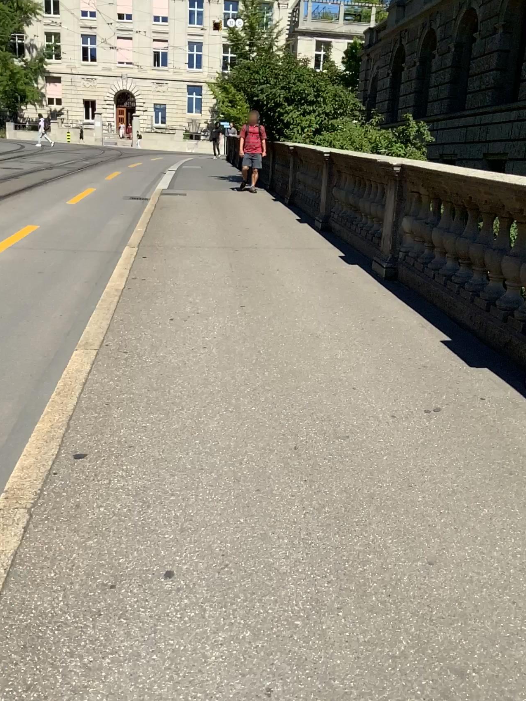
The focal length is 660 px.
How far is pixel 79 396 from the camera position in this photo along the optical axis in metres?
3.44

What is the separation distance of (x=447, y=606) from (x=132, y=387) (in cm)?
211

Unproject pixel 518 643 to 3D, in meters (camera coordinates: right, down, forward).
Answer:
(0.72, 0.83, 1.85)

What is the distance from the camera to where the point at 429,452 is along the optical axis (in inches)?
116

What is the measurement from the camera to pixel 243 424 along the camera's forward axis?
319 centimetres

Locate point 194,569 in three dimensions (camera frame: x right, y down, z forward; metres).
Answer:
(-0.22, 0.71, 2.13)

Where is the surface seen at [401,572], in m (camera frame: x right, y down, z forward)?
(0.45, 0.73, 2.14)

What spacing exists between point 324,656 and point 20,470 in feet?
4.91

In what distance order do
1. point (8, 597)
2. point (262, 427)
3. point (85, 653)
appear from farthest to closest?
point (262, 427) > point (8, 597) > point (85, 653)

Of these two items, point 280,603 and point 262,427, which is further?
point 262,427

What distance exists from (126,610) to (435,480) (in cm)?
138

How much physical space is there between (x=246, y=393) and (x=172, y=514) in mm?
1204

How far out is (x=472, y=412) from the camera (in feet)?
11.0

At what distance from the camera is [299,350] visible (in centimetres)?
421

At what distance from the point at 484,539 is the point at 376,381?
5.07ft

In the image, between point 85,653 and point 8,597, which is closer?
point 85,653

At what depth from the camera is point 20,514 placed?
241 centimetres

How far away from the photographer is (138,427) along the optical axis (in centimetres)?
312

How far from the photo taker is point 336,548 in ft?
7.45

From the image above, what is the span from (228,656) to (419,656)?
1.73 ft

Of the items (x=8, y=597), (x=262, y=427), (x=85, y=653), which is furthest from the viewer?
(x=262, y=427)

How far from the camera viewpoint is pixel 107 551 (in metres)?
2.20
